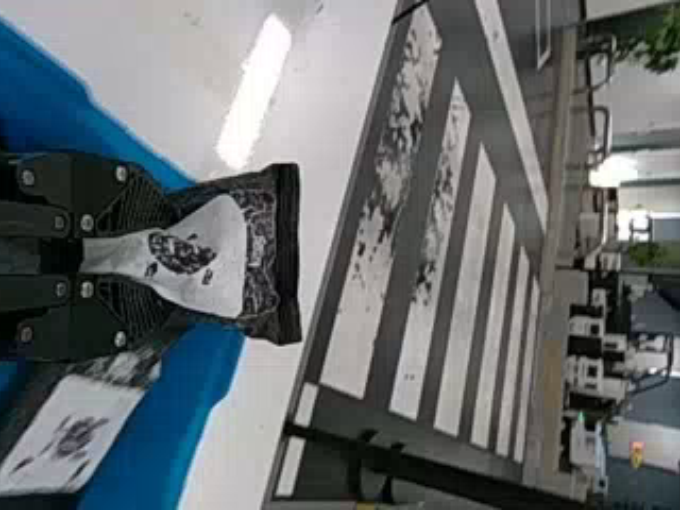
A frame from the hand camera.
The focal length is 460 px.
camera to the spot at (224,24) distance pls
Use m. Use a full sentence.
Looking through the camera, the spot at (224,24) is about 0.398m away.
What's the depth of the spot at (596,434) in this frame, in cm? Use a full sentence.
From the viewpoint of this photo, the spot at (596,434) is 803.3cm away.
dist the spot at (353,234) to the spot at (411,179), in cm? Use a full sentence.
A string stretched from the spot at (353,234) to the spot at (411,179) would measure 71.5cm.
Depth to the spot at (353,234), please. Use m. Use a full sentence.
The spot at (353,234) is at a depth of 2.079m.
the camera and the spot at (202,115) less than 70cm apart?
yes
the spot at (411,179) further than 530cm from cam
no
